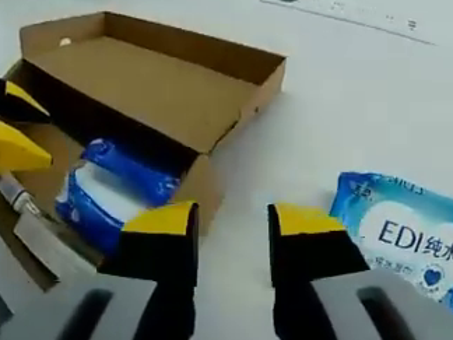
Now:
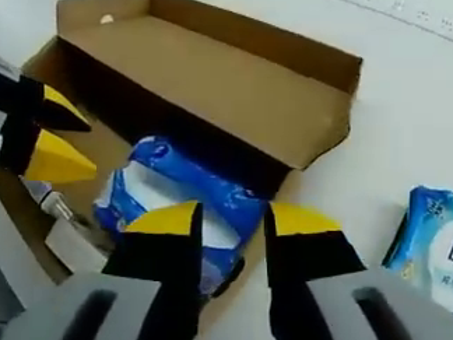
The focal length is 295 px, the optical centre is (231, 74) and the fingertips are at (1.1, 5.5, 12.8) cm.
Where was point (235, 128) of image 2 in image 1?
[161, 125]
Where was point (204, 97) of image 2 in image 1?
[142, 102]
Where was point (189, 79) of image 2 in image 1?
[128, 87]
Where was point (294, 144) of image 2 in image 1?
[206, 133]
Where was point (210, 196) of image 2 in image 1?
[145, 187]
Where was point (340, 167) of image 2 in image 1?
[268, 155]
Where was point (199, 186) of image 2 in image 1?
[136, 179]
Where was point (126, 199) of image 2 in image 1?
[77, 191]
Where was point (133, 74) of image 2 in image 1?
[85, 88]
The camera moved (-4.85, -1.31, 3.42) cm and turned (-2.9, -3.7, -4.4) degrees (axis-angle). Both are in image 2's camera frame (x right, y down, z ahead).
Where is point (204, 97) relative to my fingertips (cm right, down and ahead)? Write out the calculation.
Same point in image 1: (142, 102)
Lens distortion: too large to triangulate
Depth by eye ≈ 22.8 cm
Right of the camera = (x - centre x) * depth / focal length = (204 - 231) * 22.8 / 295 = -2.1 cm
Down from the camera = (y - centre y) * depth / focal length = (97 - 74) * 22.8 / 295 = 1.8 cm
Offset = (right, down, depth) - fingertips = (-2.1, 1.8, 22.8) - (1.1, 5.5, 12.8) = (-3.2, -3.7, 10.0) cm
Would the fingertips close on that exact spot? no
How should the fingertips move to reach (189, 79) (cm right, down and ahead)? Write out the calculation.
Same point in image 1: (128, 87)
Lens distortion: too large to triangulate
Depth by eye ≈ 25.4 cm
Right of the camera = (x - centre x) * depth / focal length = (189 - 231) * 25.4 / 295 = -3.6 cm
Down from the camera = (y - centre y) * depth / focal length = (79 - 74) * 25.4 / 295 = 0.4 cm
Offset = (right, down, depth) - fingertips = (-3.6, 0.4, 25.4) - (1.1, 5.5, 12.8) = (-4.7, -5.1, 12.6) cm
Would the fingertips close on that exact spot? no
